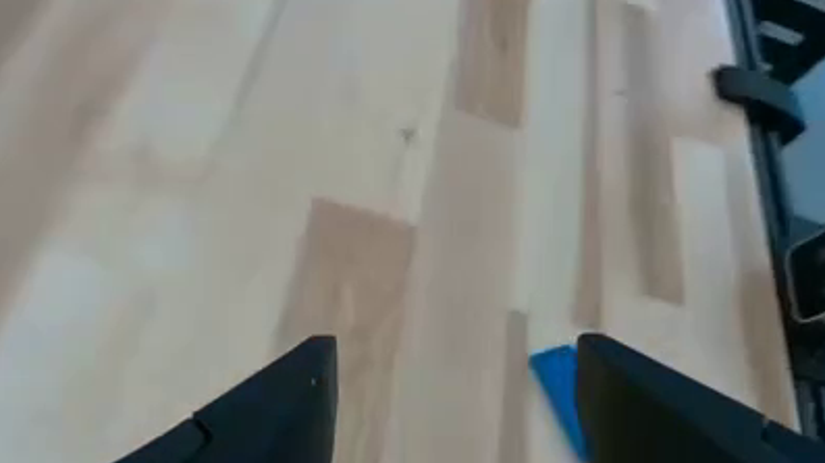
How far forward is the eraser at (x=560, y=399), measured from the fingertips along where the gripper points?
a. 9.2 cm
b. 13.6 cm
b

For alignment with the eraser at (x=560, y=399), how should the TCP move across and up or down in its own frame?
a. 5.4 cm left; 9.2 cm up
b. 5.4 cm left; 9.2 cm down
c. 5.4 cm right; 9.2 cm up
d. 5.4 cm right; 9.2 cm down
d

